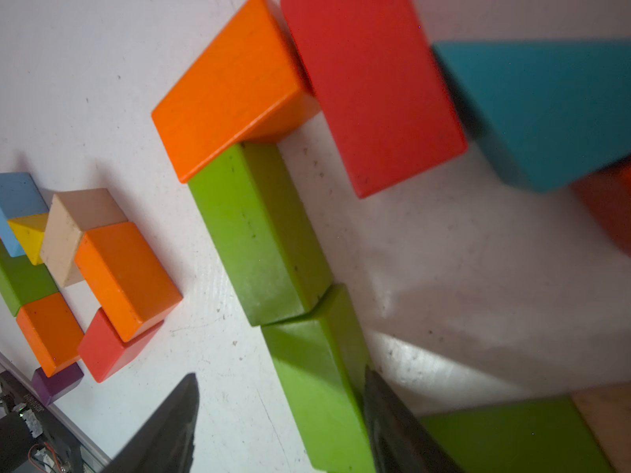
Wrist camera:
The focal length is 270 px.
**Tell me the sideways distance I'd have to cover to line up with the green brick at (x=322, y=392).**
Right: 1.4 cm

